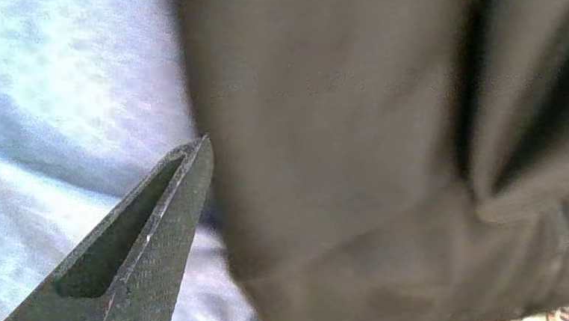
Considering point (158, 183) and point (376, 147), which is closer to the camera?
point (158, 183)

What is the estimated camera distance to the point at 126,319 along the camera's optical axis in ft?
0.28

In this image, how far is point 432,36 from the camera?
9.78 inches

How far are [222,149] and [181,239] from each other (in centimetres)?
11.1

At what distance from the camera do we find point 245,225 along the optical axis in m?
0.23

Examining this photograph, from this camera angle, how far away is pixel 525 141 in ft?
0.89

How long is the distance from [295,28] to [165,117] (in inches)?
2.74

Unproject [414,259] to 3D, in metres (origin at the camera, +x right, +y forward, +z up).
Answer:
(0.081, 0.294, -0.062)

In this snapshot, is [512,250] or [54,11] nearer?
[54,11]

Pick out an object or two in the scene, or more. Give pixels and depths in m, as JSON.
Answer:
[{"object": "garment", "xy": [354, 125], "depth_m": 0.248}]

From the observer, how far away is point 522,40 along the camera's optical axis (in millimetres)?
242

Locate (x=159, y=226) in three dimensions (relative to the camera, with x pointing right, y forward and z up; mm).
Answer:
(-24, 98, -13)

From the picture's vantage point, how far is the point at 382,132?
0.26 meters

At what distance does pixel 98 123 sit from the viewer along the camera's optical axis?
0.22 m

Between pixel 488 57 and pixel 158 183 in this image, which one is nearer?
pixel 158 183

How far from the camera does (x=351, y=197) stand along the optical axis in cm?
25.8

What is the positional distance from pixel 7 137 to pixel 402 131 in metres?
0.18

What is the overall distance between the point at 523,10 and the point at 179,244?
0.21 meters
